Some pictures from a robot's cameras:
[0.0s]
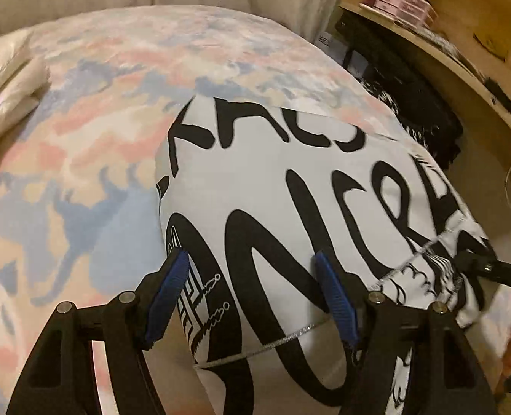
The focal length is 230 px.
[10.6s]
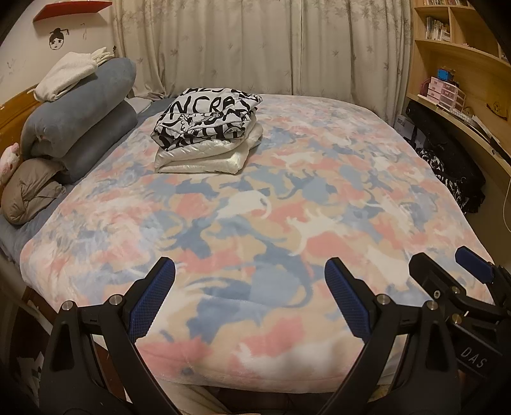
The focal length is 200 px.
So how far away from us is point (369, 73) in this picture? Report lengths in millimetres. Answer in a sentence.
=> It's 1199 mm away.
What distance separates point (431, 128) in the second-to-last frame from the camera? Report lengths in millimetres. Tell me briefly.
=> Approximately 729 mm.
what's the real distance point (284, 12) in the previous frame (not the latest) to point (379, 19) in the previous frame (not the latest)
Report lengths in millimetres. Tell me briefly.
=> Estimated: 546 mm.
